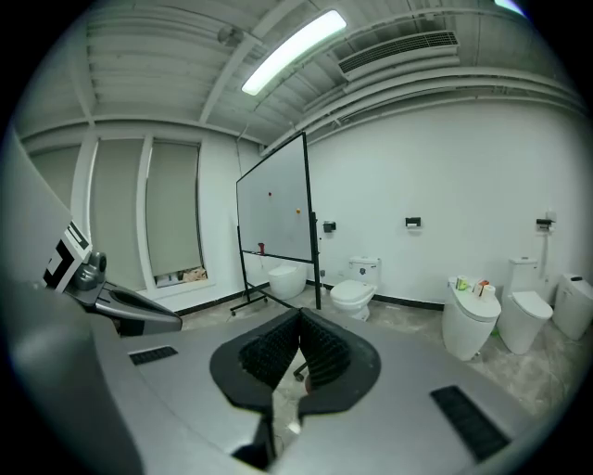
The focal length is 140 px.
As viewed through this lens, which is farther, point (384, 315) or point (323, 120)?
point (323, 120)

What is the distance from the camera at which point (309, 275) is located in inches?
100.21

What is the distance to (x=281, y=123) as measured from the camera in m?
2.110

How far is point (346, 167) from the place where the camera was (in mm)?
1918

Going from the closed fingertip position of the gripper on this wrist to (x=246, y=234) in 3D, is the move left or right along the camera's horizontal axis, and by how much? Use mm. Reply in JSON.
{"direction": "left", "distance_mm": 635}

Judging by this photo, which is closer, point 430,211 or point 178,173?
point 430,211

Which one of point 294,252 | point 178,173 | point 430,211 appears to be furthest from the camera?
point 178,173

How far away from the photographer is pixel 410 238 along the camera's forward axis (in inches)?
57.47

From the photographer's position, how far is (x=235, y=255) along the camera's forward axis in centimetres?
219.8

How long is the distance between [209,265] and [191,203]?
39.21 inches

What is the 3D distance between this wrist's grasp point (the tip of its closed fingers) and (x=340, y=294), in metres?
1.306

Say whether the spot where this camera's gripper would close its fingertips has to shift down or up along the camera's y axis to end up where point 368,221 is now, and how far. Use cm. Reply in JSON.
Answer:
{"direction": "up", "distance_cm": 29.0}

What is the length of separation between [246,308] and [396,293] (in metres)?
2.086

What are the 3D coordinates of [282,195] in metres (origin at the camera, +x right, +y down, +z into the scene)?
(-0.146, -0.345, 1.084)

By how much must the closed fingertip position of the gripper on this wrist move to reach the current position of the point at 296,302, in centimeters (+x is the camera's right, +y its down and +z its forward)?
(-4.5, 89.8, 186.1)

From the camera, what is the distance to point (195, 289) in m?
1.695

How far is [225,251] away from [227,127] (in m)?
2.045

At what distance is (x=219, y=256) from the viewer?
200.2 centimetres

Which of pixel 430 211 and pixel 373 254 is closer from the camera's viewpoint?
pixel 430 211

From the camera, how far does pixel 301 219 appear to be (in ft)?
3.168

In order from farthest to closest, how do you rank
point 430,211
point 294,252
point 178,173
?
point 178,173, point 430,211, point 294,252

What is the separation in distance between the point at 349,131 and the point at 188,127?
101.42 inches

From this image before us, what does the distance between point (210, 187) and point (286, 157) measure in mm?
1588

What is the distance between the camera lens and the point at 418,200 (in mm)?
1346

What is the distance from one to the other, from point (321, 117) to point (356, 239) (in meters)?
1.878

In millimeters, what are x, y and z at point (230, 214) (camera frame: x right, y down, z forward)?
(-1151, -391, 2141)

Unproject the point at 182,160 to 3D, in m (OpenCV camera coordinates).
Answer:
(-1.839, -1.216, 1.646)
